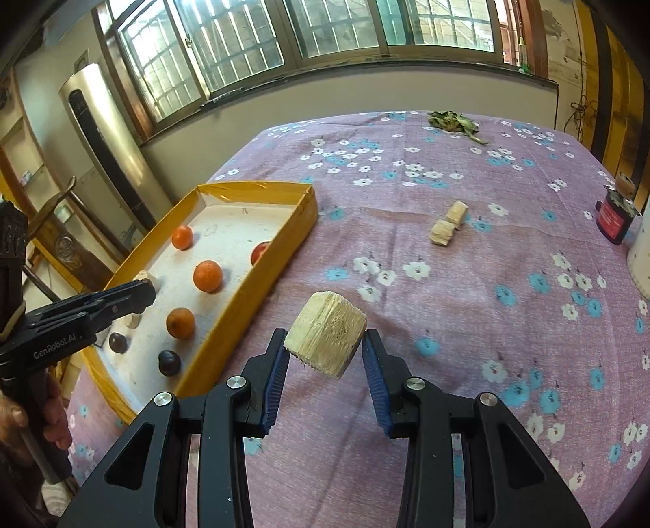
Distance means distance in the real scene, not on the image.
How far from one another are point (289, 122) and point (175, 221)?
1110 mm

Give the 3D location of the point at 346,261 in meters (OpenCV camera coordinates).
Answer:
(0.023, -0.009, 0.242)

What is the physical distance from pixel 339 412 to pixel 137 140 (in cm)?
221.8

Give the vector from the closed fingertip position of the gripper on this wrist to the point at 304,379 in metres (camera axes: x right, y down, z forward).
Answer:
(-0.015, 0.045, 0.047)

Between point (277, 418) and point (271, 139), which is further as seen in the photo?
point (271, 139)

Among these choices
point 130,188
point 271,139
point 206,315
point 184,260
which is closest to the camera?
point 206,315

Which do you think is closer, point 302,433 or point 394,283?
point 302,433

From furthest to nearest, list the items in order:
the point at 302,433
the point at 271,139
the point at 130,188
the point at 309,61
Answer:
the point at 130,188 → the point at 309,61 → the point at 271,139 → the point at 302,433

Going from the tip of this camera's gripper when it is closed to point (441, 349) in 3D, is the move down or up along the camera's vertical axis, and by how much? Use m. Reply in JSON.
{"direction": "down", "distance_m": 0.022}

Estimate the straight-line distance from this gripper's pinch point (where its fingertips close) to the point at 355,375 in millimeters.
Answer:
61

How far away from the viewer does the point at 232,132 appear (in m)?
1.281

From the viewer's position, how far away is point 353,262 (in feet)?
0.776

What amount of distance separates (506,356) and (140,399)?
13.28 inches

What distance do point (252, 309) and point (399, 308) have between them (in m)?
0.128

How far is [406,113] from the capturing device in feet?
1.566

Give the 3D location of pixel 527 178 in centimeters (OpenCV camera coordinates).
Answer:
(30.8, -13.9, 26.2)

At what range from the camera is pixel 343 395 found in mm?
162

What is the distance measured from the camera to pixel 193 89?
1.258 meters

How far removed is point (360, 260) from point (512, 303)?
0.147 metres

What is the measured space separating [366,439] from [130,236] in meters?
2.271

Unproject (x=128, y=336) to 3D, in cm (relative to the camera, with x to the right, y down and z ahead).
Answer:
(-24.9, 8.4, 23.9)

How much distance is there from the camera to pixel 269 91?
105.1cm

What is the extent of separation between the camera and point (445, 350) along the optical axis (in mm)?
163

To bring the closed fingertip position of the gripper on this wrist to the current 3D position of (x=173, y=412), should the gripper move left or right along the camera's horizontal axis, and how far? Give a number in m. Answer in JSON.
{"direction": "left", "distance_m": 0.046}

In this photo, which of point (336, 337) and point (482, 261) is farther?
point (482, 261)

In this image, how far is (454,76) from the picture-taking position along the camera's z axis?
763mm

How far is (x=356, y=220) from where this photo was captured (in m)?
0.264
